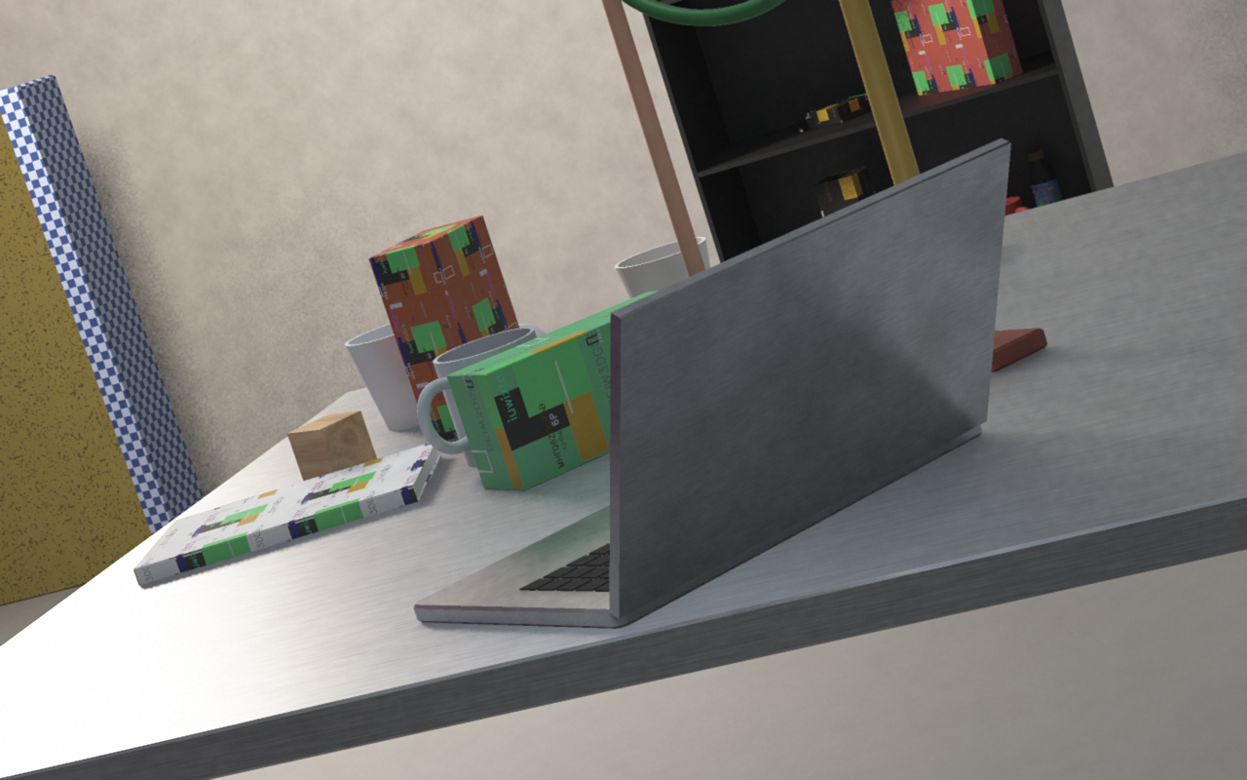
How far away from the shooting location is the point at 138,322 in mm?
4565

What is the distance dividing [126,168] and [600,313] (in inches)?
158.16

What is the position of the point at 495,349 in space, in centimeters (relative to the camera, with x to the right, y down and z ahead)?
(-9.9, -3.1, 210.6)

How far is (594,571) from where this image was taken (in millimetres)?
1632

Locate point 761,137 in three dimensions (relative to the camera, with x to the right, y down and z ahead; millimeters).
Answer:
(227, -414, 4476)

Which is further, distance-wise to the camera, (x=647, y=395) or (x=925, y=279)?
(x=925, y=279)

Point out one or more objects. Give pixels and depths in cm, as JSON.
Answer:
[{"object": "cube", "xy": [331, 444], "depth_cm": 226.6}, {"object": "box", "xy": [441, 300], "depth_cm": 225.4}]

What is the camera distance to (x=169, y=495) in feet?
14.819

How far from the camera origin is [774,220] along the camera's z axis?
4.566 meters

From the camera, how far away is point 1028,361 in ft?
6.183

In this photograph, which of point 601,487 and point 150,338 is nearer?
point 601,487

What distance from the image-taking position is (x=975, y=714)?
310.7cm

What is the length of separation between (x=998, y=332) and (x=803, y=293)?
432mm

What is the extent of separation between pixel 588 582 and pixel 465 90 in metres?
4.193

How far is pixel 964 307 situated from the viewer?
5.420 feet

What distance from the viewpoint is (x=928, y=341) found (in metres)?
1.639

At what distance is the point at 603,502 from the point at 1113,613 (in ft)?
5.146
